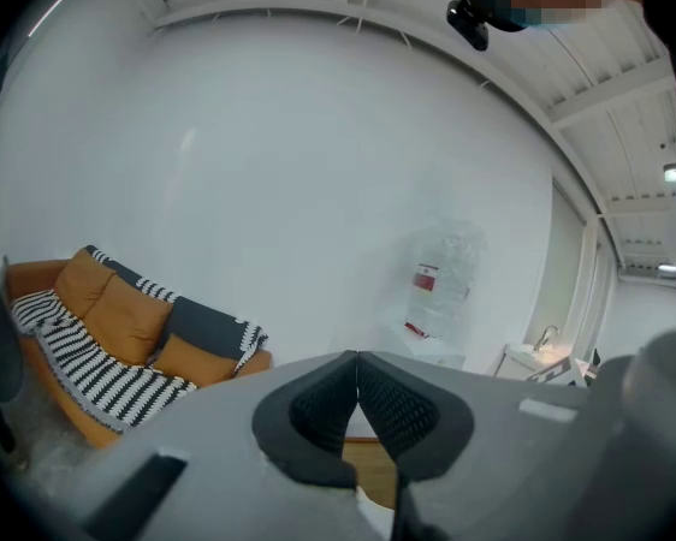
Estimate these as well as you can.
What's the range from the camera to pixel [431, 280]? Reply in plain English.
The camera is 26.3 inches from pixel [431, 280].

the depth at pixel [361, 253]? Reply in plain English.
It's about 33.6 inches away.

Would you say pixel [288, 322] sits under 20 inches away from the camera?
no

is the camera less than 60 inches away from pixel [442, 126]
yes

